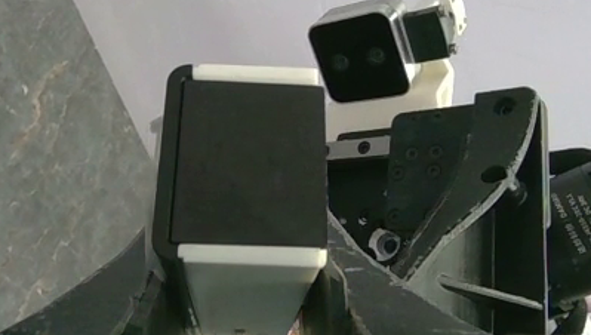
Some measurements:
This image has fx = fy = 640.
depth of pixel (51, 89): 0.662 meters
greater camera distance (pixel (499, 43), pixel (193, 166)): Pixel (499, 43)
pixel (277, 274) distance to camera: 0.088 meters
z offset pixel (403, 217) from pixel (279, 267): 0.169 meters
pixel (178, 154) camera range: 0.085 meters
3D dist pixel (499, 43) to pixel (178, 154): 0.737 meters
